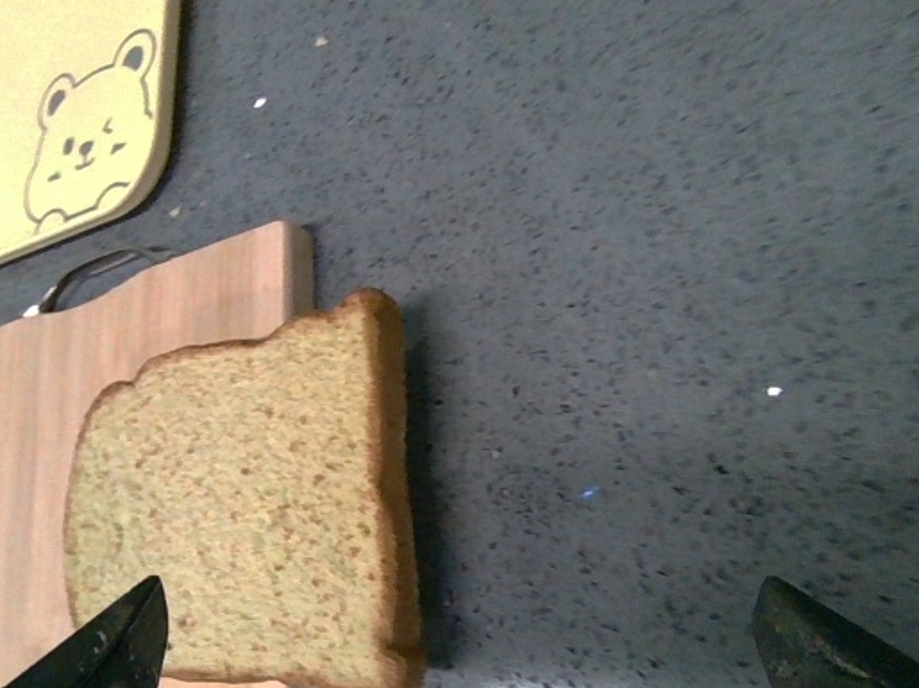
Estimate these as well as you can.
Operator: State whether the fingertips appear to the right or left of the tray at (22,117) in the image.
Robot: right
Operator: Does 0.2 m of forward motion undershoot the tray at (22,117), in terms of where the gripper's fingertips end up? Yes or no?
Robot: yes
